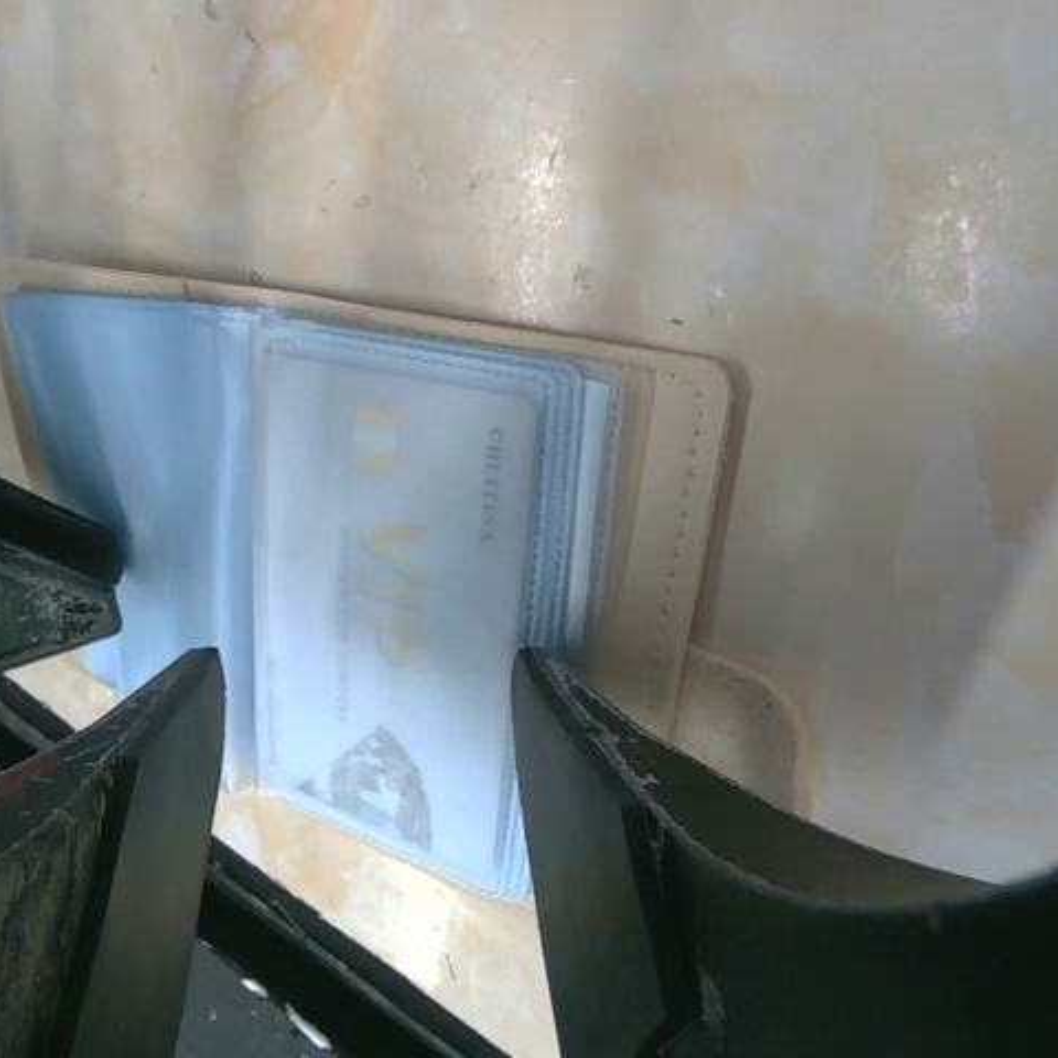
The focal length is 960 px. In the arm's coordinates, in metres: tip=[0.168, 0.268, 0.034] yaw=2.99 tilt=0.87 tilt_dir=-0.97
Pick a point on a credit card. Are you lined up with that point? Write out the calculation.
Credit card: at (406, 585)
Where the gripper would land if lowered straight down: (432, 634)
Error right in the image ≈ -0.005 m
Error up in the image ≈ 0.008 m
Image right, in the arm's axes = (cos(yaw), sin(yaw)) = (cos(2.99), sin(2.99)) = (-0.989, 0.151)
Image up, in the arm's axes = (-sin(yaw), cos(yaw)) = (-0.151, -0.989)
Move = error right × image right + error up × image up = -0.005 × (-0.989, 0.151) + 0.008 × (-0.151, -0.989) = (0.004, -0.009) m
Target = tip + move = (0.168, 0.268) + (0.004, -0.009) = (0.172, 0.259) m
Distance to move = √(0.004² + (-0.009)²) = 0.010 m
Lined up (within 0.02 m)? 0.010 < 0.02, so yes
